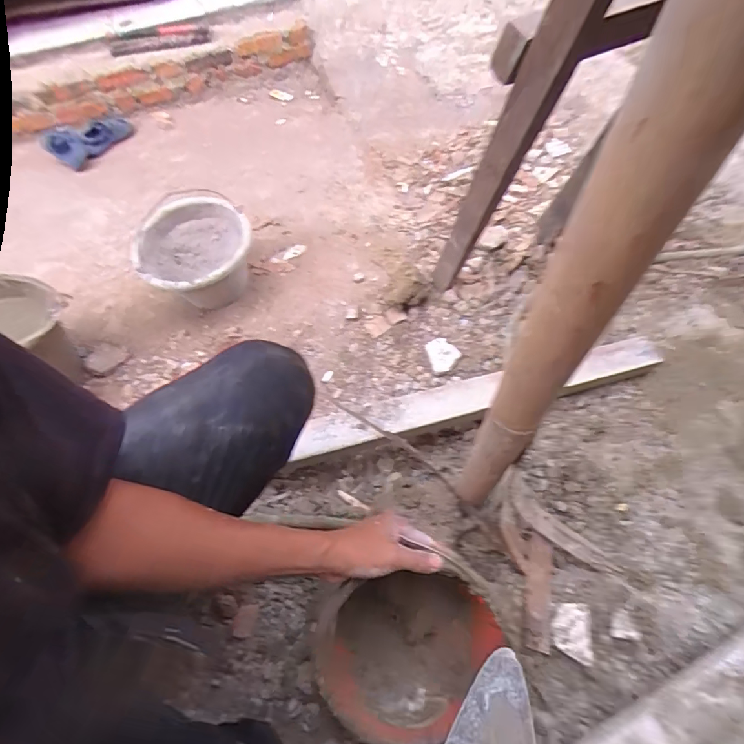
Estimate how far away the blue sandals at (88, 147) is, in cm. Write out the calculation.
Opposite edges: (43, 147), (135, 129)
Physical span ≈ 29.1 cm
Span in pixels = √((135 − 43)² + (147 − 129)²) = 94 px
Focal length ≈ 450 px
Distance = focal length × physical span / span in pixels = 450 × 29.1 / 94 = 139.3 cm
